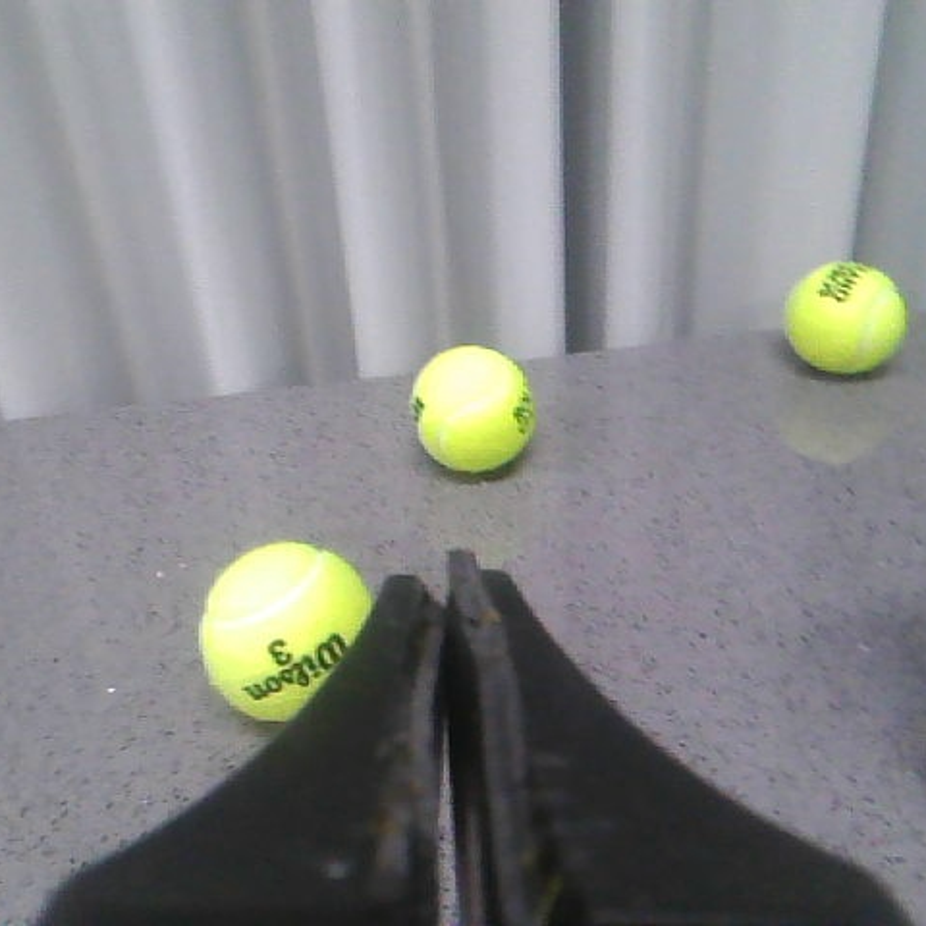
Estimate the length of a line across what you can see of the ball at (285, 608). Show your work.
True size ≈ 6.6 cm
Edge pixels: (225, 699), (324, 551)
Apparent size = √((324 − 225)² + (699 − 551)²) = 178 px
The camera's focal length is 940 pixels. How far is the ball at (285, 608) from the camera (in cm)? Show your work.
Depth = focal length × true size / apparent size = 940 × 6.6 / 178 = 34.9 cm
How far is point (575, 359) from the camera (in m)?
0.638
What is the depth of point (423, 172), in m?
0.596
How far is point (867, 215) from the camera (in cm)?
69.6
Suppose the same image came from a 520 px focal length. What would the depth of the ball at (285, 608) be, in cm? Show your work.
Depth = focal length × true size / apparent size = 520 × 6.6 / 178 = 19.3 cm
